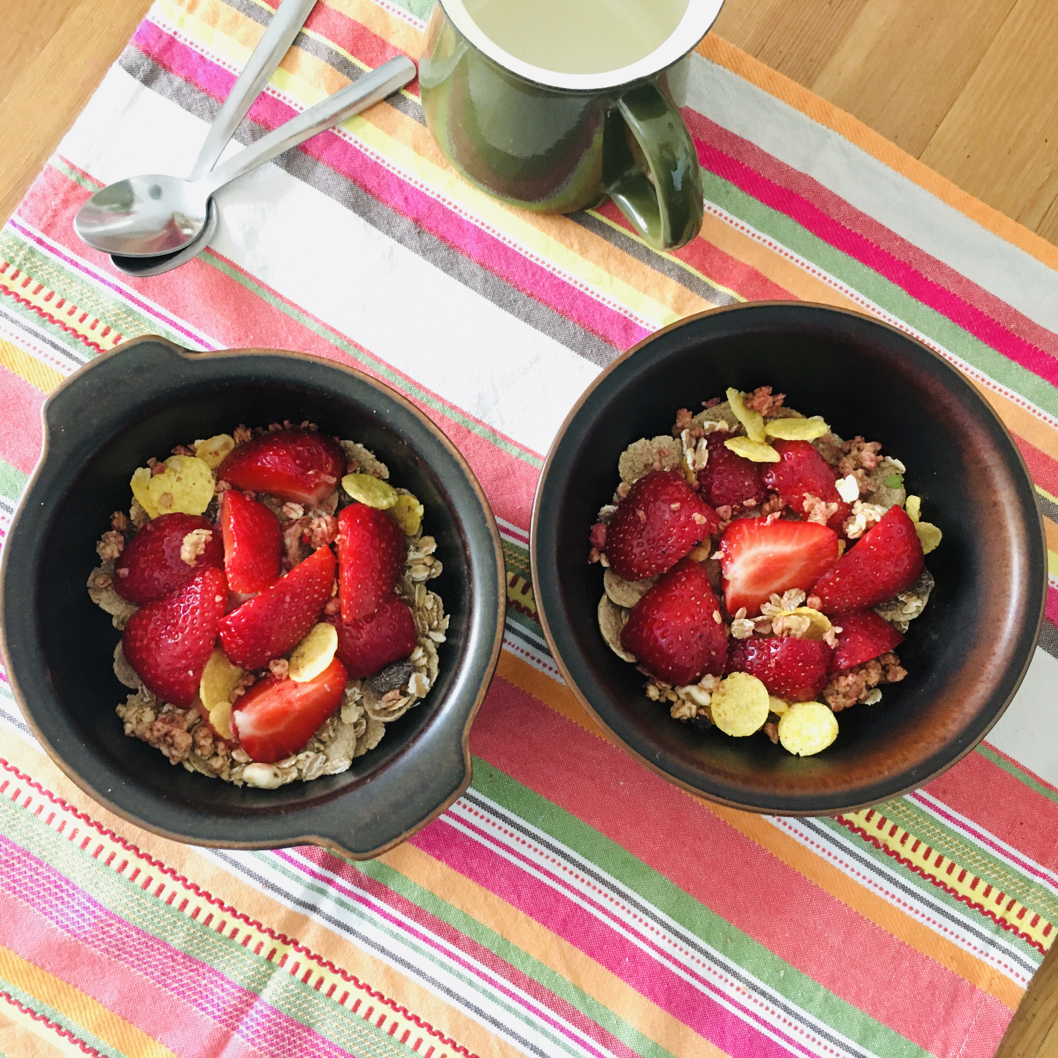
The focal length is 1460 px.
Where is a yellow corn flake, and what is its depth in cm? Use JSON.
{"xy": [179, 487], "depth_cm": 44.5}
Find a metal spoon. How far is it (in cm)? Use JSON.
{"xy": [188, 201], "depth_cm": 48.1}
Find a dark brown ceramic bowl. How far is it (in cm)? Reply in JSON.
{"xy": [854, 404], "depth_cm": 45.9}
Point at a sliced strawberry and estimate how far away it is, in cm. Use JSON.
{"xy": [177, 637], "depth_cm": 42.9}
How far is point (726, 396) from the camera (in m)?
0.47
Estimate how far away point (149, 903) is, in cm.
47.8
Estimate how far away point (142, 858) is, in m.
0.48
